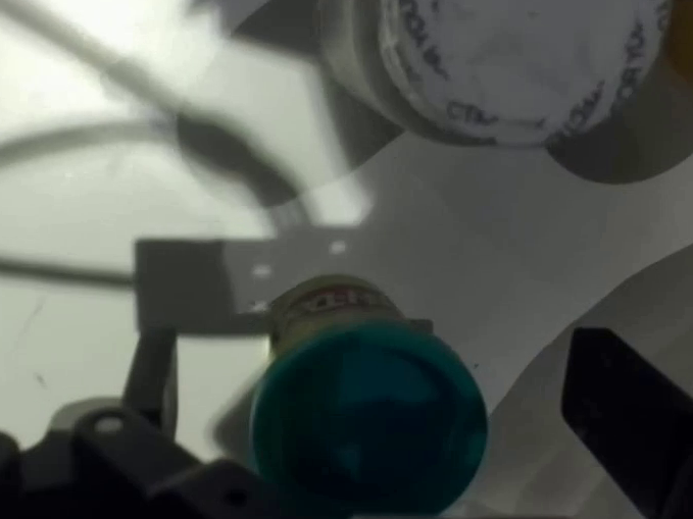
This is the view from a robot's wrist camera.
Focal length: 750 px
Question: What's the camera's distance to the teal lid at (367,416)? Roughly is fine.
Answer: 17 cm

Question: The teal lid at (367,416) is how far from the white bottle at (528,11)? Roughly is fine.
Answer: 9 cm

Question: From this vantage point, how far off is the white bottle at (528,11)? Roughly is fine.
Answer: 11 cm

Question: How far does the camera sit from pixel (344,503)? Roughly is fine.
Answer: 17 cm

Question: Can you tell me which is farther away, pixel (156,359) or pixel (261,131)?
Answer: pixel (261,131)

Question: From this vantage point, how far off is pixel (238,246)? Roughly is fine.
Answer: 21 cm

